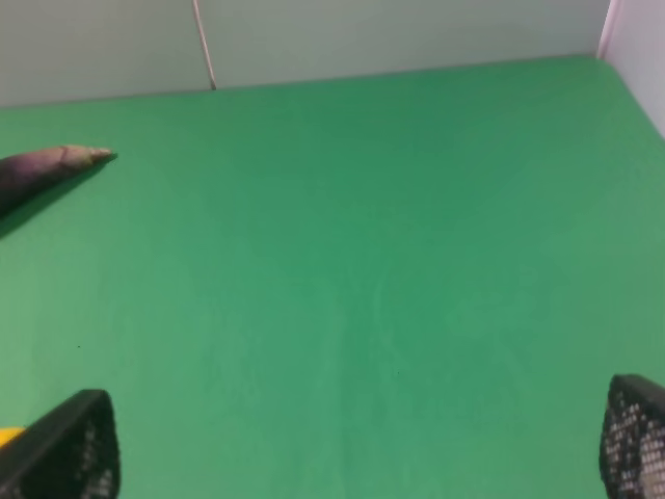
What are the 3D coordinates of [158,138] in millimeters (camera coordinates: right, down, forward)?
(-168, -107, 608)

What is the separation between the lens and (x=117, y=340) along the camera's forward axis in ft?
1.465

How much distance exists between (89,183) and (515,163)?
1.236ft

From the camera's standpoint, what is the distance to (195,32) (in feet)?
2.024

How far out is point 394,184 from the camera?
54.6 centimetres

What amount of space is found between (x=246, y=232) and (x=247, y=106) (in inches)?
7.10

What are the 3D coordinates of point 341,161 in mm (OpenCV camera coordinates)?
(6, -81, 571)

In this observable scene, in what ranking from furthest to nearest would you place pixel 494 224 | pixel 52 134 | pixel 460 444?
pixel 52 134 → pixel 494 224 → pixel 460 444

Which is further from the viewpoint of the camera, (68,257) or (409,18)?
(409,18)

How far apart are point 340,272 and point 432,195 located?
0.376 ft

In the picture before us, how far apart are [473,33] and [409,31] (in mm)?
65

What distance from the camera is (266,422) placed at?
1.297 ft

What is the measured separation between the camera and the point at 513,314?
44.2cm

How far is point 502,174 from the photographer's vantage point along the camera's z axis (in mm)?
548

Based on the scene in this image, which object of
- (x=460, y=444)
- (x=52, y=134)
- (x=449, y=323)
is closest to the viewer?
(x=460, y=444)

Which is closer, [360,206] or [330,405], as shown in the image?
[330,405]

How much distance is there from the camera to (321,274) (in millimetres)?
477

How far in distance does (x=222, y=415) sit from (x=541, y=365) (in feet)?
0.678

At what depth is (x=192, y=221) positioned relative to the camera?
1.727 feet

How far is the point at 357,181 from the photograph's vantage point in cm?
55.1

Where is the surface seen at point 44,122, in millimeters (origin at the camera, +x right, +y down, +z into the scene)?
(-287, -128, 633)

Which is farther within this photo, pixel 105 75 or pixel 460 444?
pixel 105 75

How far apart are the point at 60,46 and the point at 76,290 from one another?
0.893 ft
